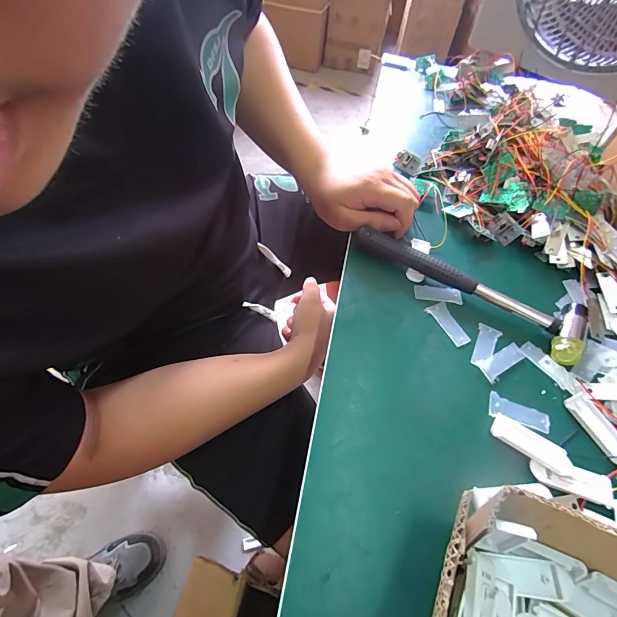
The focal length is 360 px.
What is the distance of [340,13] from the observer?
2204 mm

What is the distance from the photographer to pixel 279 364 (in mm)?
417

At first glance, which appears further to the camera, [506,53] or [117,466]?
[506,53]

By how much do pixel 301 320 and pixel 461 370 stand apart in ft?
0.656

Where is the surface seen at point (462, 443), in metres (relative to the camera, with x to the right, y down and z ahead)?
(0.122, 0.107, 0.283)

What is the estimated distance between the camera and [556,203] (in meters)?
0.407

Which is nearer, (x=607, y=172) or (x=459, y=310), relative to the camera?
(x=459, y=310)

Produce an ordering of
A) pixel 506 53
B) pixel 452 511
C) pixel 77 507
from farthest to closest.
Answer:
pixel 77 507 → pixel 506 53 → pixel 452 511

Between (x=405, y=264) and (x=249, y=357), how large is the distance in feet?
0.667

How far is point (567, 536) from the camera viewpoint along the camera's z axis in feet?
0.655

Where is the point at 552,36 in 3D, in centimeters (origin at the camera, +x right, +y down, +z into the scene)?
(40.3, -44.9, 58.5)

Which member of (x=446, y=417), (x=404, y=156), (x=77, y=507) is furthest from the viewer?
(x=77, y=507)

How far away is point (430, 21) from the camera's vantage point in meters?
1.886

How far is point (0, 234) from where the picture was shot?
0.625 feet

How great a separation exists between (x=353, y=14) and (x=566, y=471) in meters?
2.783

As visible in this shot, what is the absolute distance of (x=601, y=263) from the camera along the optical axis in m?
0.379

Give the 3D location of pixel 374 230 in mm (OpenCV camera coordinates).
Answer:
(72, -84, 385)

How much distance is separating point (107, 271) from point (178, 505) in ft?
2.692

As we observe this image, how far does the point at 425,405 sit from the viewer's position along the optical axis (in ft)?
0.989

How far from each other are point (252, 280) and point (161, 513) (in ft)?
2.269

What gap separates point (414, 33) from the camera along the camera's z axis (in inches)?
75.07

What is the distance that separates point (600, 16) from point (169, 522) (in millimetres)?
1263

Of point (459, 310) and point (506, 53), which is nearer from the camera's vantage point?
point (459, 310)
